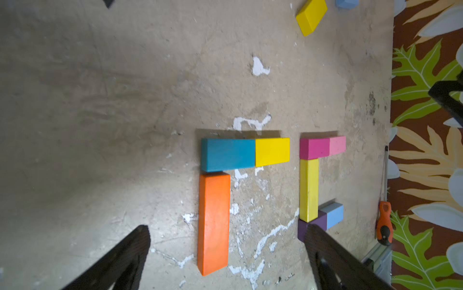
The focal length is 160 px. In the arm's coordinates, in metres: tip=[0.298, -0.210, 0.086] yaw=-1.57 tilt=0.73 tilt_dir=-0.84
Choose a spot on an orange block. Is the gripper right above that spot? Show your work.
Orange block: at (214, 182)
Where the gripper would land: (187, 197)
Offset right in the picture ≈ 0.022 m
Offset up in the picture ≈ 0.013 m
Picture right, in the arm's axes = (cos(yaw), sin(yaw)) = (cos(-1.57), sin(-1.57)) = (0.001, -1.000)
Picture up, in the arm's axes = (-sin(yaw), cos(yaw)) = (1.000, 0.001)
Move = offset right * picture right + offset up * picture up = 0.022 * (0.001, -1.000) + 0.013 * (1.000, 0.001) = (0.013, -0.022) m
Goal = tip + move = (0.298, -0.210) + (0.013, -0.022) = (0.311, -0.232) m
Distance to move = sqrt(0.013^2 + (-0.022)^2) = 0.026 m
Lined up (within 0.02 m)? 0.026 >= 0.02, so no
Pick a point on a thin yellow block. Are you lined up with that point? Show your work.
Thin yellow block: at (309, 165)
Where the gripper would land: (187, 197)
Offset right in the picture ≈ 0.182 m
Offset up in the picture ≈ 0.015 m
Picture right, in the arm's axes = (cos(yaw), sin(yaw)) = (cos(-1.57), sin(-1.57)) = (0.001, -1.000)
Picture up, in the arm's axes = (-sin(yaw), cos(yaw)) = (1.000, 0.001)
Move = offset right * picture right + offset up * picture up = 0.182 * (0.001, -1.000) + 0.015 * (1.000, 0.001) = (0.015, -0.182) m
Goal = tip + move = (0.298, -0.210) + (0.015, -0.182) = (0.313, -0.392) m
Distance to move = sqrt(0.015^2 + (-0.182)^2) = 0.183 m
Lined up (within 0.02 m)? 0.183 >= 0.02, so no
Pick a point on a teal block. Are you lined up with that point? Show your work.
Teal block: at (225, 154)
Where the gripper would land: (187, 197)
Offset right in the picture ≈ 0.034 m
Offset up in the picture ≈ 0.038 m
Picture right, in the arm's axes = (cos(yaw), sin(yaw)) = (cos(-1.57), sin(-1.57)) = (0.001, -1.000)
Picture up, in the arm's axes = (-sin(yaw), cos(yaw)) = (1.000, 0.001)
Move = offset right * picture right + offset up * picture up = 0.034 * (0.001, -1.000) + 0.038 * (1.000, 0.001) = (0.038, -0.034) m
Goal = tip + move = (0.298, -0.210) + (0.038, -0.034) = (0.336, -0.244) m
Distance to move = sqrt(0.038^2 + (-0.034)^2) = 0.051 m
Lined up (within 0.02 m)? 0.051 >= 0.02, so no
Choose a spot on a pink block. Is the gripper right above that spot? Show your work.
Pink block: at (314, 148)
Where the gripper would land: (187, 197)
Offset right in the picture ≈ 0.191 m
Offset up in the picture ≈ 0.039 m
Picture right, in the arm's axes = (cos(yaw), sin(yaw)) = (cos(-1.57), sin(-1.57)) = (0.001, -1.000)
Picture up, in the arm's axes = (-sin(yaw), cos(yaw)) = (1.000, 0.001)
Move = offset right * picture right + offset up * picture up = 0.191 * (0.001, -1.000) + 0.039 * (1.000, 0.001) = (0.039, -0.191) m
Goal = tip + move = (0.298, -0.210) + (0.039, -0.191) = (0.337, -0.401) m
Distance to move = sqrt(0.039^2 + (-0.191)^2) = 0.195 m
Lined up (within 0.02 m)? 0.195 >= 0.02, so no
